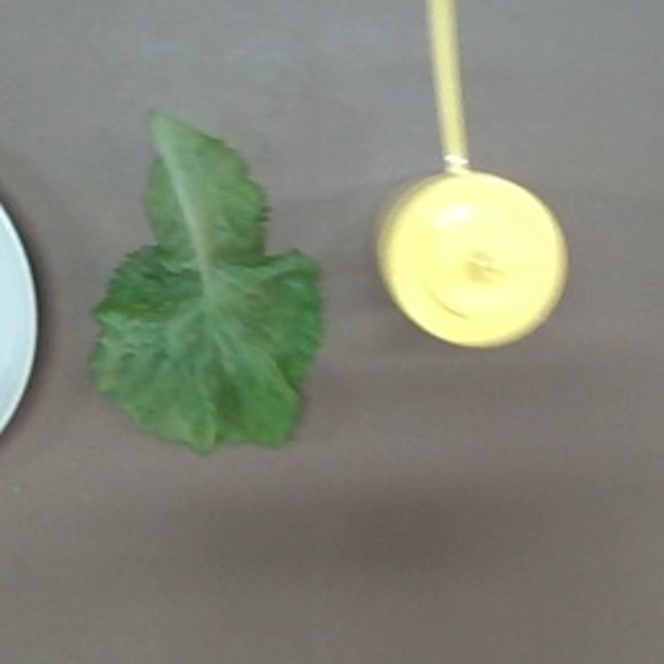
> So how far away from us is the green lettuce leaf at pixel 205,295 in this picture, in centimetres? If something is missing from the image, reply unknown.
50.3
